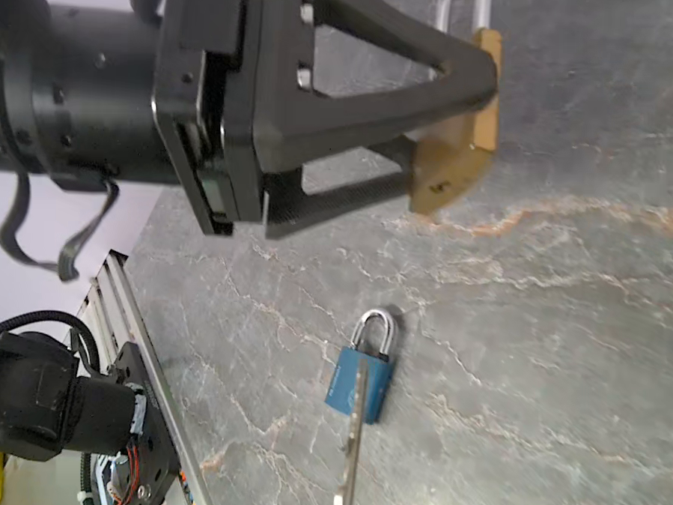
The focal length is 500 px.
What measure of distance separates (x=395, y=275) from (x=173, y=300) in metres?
0.303

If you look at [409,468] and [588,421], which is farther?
[409,468]

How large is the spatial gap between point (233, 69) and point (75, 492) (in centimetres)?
55.1

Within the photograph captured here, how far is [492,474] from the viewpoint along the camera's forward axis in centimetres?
23.1

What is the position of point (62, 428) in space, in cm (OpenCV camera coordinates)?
(-23.2, 14.0, 41.8)

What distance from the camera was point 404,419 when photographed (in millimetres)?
276

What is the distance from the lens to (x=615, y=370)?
0.693 feet

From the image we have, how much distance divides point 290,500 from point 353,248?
0.160 meters

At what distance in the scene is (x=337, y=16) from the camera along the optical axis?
16.8 centimetres

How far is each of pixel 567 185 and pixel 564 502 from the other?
0.139 metres

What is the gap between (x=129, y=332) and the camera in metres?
0.591

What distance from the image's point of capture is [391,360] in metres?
0.296

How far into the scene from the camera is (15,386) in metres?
0.390

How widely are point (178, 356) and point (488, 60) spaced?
405 mm

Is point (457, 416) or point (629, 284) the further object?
point (457, 416)

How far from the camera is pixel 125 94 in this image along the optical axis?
0.527 feet

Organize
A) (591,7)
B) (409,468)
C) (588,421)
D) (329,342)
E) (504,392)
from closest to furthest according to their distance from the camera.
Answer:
(588,421) < (504,392) < (409,468) < (591,7) < (329,342)

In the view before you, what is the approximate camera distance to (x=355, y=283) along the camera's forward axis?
0.341m

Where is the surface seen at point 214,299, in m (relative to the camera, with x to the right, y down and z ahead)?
(-0.115, 0.042, 0.472)

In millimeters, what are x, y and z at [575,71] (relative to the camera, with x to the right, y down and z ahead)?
(128, -91, 278)

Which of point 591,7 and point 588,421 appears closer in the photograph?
point 588,421

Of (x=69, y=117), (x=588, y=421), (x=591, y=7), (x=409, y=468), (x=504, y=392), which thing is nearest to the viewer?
(x=69, y=117)

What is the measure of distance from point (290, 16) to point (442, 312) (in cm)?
17.8
